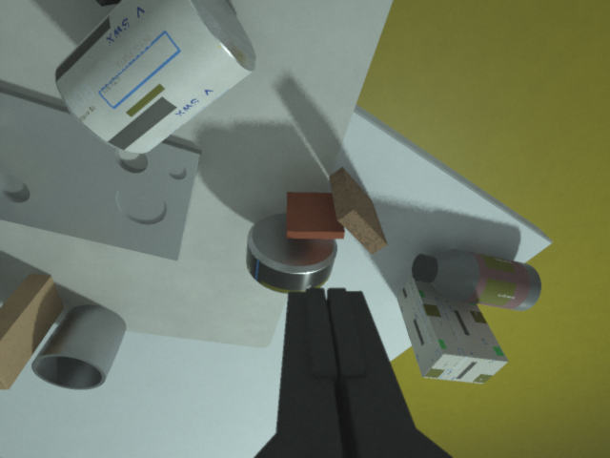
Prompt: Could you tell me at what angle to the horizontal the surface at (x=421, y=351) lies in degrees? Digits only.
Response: 90

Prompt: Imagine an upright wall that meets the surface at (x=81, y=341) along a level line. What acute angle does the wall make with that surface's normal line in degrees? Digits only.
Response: 89

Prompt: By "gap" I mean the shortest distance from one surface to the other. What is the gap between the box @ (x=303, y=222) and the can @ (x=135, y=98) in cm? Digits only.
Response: 11

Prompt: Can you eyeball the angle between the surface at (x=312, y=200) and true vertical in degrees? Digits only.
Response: 0

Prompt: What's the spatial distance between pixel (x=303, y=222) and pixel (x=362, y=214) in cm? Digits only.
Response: 5

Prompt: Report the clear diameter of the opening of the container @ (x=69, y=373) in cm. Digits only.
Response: 7

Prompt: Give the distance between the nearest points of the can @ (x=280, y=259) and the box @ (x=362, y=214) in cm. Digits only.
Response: 3

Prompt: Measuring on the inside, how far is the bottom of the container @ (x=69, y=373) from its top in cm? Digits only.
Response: 6

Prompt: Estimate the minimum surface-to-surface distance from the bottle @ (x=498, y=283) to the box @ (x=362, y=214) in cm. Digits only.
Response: 8

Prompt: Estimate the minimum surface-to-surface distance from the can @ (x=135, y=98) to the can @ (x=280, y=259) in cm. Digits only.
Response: 11

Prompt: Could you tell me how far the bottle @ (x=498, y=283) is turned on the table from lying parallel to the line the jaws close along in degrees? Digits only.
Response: 14

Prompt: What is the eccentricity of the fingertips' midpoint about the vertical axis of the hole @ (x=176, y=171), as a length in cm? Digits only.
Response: 13

